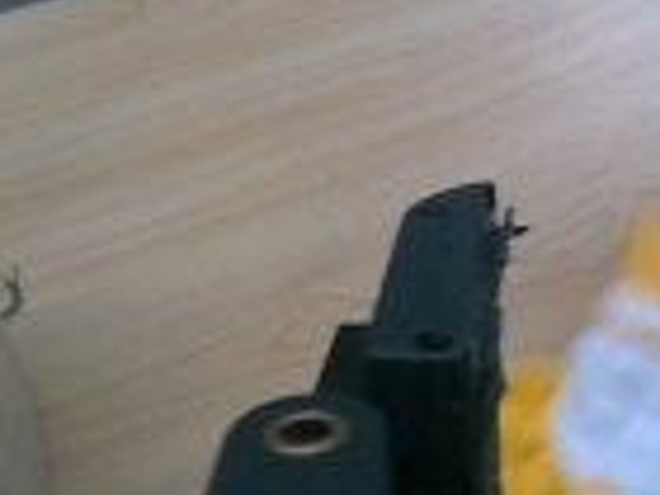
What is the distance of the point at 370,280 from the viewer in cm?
28.9

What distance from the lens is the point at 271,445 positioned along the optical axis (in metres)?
0.070

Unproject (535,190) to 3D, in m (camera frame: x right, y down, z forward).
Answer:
(0.062, -0.017, 0.302)

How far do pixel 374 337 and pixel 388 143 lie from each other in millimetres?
250

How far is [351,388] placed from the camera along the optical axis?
0.080 metres

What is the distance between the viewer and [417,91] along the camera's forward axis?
33.7 centimetres

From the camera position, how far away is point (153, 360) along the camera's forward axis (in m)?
0.282

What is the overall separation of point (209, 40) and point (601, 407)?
197 millimetres

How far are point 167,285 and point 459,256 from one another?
0.218m

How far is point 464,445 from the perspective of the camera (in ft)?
0.245

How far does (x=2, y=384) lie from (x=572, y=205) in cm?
16.0

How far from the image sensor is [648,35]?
34.2 cm

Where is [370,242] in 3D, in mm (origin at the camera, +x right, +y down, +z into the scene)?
(13, -1, 297)

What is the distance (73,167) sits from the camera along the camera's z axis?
0.335m

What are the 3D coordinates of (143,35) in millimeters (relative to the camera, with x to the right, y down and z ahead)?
(-64, -75, 376)

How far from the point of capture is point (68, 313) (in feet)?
0.973

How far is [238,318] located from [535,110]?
0.116 meters

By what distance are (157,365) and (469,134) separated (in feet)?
0.385
